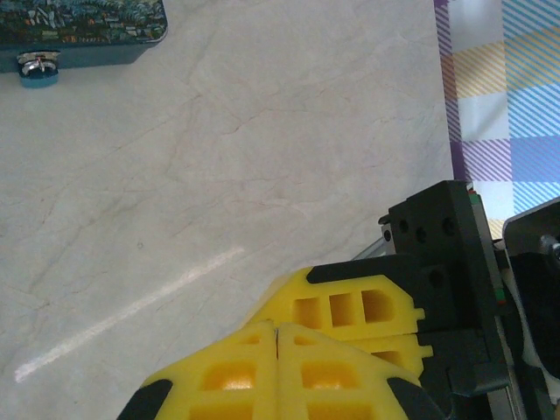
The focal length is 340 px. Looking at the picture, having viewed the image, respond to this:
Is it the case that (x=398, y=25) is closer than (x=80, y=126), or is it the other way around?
(x=80, y=126)

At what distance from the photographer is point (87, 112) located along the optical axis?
0.293 m

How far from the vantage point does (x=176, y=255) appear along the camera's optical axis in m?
0.355

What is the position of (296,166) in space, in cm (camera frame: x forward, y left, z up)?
(43.7, -2.7, 5.6)

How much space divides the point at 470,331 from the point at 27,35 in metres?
0.274

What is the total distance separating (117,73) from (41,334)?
0.236 metres

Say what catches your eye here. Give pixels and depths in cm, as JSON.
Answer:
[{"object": "tin", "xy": [87, 22], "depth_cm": 22.3}]

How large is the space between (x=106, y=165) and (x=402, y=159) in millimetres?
450

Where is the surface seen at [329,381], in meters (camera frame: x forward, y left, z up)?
(0.073, -0.012, -0.036)

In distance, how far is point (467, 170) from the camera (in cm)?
72.9

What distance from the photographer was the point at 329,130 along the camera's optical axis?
465 mm

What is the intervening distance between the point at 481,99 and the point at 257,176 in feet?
1.689

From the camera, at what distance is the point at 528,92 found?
0.594m

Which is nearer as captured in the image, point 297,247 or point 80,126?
point 80,126

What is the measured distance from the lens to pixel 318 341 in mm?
78

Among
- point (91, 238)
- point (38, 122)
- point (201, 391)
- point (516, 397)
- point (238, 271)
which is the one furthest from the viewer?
point (238, 271)

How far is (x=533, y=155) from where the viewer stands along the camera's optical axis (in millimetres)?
626

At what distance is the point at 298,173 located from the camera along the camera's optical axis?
0.441 meters
